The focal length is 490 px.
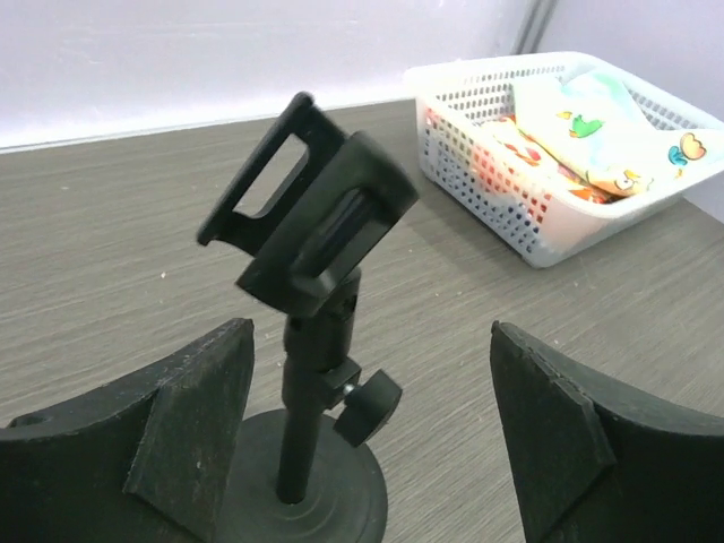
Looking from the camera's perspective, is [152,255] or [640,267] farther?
[640,267]

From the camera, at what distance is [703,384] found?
0.397 meters

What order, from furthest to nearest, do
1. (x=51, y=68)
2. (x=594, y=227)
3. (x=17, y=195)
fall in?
1. (x=51, y=68)
2. (x=17, y=195)
3. (x=594, y=227)

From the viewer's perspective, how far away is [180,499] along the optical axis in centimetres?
9.6

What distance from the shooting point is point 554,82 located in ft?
2.038

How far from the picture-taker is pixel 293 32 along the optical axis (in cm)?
57.7

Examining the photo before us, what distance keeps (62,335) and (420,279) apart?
27.4cm

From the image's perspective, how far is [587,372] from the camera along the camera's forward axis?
0.330 feet

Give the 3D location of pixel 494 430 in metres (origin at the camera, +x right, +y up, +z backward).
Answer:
(0.092, -0.110, -0.334)

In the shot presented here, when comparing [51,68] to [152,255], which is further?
[51,68]

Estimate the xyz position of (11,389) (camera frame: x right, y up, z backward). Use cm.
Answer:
(-21.3, -7.2, -30.2)

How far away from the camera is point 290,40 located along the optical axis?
580mm

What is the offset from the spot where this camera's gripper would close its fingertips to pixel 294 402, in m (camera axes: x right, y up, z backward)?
(-0.029, -0.032, -0.041)

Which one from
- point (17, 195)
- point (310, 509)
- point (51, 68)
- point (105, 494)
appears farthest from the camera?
point (51, 68)

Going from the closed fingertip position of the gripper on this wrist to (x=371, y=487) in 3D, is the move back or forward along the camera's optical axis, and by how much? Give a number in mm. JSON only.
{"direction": "forward", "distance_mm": 132}

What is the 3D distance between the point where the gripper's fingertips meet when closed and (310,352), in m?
0.029

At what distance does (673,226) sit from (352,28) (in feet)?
1.524

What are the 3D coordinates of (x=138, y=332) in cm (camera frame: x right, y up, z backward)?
(-15.6, -4.3, -34.7)

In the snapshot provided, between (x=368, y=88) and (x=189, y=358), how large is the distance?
643 mm

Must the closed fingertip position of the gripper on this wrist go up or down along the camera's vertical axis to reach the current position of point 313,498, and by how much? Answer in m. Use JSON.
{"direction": "down", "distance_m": 0.106}

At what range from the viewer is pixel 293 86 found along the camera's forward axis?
2.044 ft

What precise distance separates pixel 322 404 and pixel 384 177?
10.5 centimetres

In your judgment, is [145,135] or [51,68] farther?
[145,135]

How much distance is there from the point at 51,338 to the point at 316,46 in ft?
1.473

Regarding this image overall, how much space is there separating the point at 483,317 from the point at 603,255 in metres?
0.187

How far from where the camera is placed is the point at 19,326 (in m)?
0.335

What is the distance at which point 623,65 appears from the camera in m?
0.674
